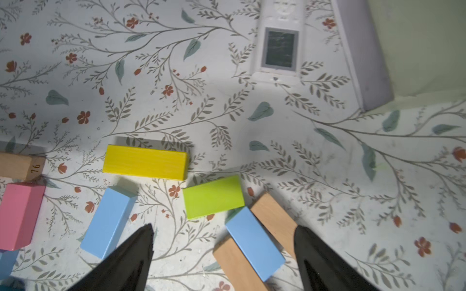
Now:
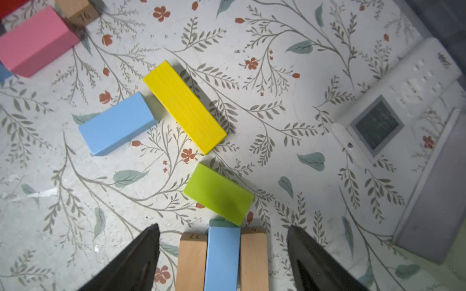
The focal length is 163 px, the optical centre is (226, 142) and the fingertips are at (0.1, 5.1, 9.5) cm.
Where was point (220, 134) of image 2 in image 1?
[183, 157]
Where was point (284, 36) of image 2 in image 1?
[174, 52]
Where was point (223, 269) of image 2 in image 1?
[257, 243]
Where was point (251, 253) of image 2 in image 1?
[267, 215]
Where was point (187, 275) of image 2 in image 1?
[235, 271]
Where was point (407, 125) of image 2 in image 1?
[301, 29]
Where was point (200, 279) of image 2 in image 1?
[247, 267]
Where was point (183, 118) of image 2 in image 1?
[151, 171]
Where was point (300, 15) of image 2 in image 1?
[174, 29]
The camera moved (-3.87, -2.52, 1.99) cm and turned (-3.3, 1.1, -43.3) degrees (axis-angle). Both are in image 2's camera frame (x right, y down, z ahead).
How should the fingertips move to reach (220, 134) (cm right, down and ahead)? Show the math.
Match in image 1: (183, 157)
Lens distortion: small
Corrected for the turn = (183, 157) rotated by (3.3, -1.1, 43.3) degrees = (185, 114)
Parallax in x = 185 − 220 = -35 px
Pixels from centre = 185 − 226 = -41 px
Depth = (focal length × move right − pixels from centre × move ahead) / parallax = (163 × (-3.87) − (-41) × 1.99) / (-35) = (-630.81 − (-81.59)) / (-35) = -549.22 / (-35) = 15.7 cm
Right of the camera = (x − centre x) × depth / focal length = (220 − 226) × 15.7 / 163 = -0.6 cm
Down from the camera = (y − centre y) × depth / focal length = (134 − 142) × 15.7 / 163 = -0.8 cm
From the fingertips = (right, down, depth) − fingertips = (-0.6, -0.8, 15.7) − (0.1, 5.1, 9.5) = (-0.7, -5.9, 6.2) cm
Between the fingers? no
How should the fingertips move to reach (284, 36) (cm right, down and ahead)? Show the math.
Match in image 1: (174, 52)
Lens distortion: small, but non-square pixels can throw off triangulation
Estimated depth ≈ 18.4 cm
Right of the camera ≈ 6.6 cm
Down from the camera ≈ -11.2 cm
From the fingertips = (right, down, depth) − fingertips = (6.6, -11.2, 18.4) − (0.1, 5.1, 9.5) = (6.5, -16.3, 8.9) cm
Between the fingers? no
